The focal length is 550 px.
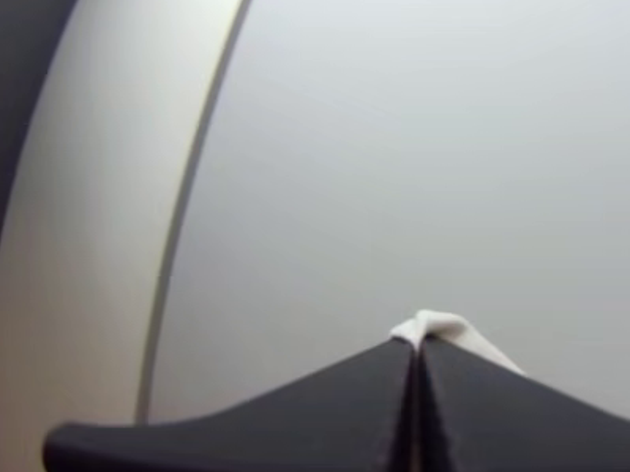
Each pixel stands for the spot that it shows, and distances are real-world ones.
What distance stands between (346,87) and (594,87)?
1.047 feet

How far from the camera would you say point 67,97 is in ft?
3.45

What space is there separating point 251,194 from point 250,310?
0.514 feet

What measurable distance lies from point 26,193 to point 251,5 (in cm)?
64.2

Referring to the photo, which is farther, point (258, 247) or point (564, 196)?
point (258, 247)

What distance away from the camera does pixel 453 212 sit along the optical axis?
60.2 centimetres

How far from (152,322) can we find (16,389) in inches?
17.83

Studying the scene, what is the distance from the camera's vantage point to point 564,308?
0.53 meters

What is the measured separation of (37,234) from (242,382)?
0.60 m

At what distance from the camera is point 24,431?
0.95 m

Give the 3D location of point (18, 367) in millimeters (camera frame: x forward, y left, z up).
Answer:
(987, 624, -271)

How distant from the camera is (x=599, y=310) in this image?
50.6cm

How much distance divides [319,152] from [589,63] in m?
0.36

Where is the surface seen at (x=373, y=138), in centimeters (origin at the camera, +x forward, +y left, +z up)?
(67.1, -7.2, 12.2)

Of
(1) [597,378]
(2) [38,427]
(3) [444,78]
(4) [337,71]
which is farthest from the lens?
(2) [38,427]

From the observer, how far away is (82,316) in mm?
897

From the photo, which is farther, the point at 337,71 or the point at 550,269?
the point at 337,71

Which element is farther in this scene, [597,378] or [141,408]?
[141,408]

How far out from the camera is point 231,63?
0.82 m

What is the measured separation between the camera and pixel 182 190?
2.716 ft

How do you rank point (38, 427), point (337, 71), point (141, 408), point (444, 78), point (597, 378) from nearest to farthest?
point (597, 378) → point (444, 78) → point (337, 71) → point (141, 408) → point (38, 427)

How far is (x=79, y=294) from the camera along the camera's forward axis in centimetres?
91.2

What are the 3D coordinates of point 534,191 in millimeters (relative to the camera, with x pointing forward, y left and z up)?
(560, -239, 48)
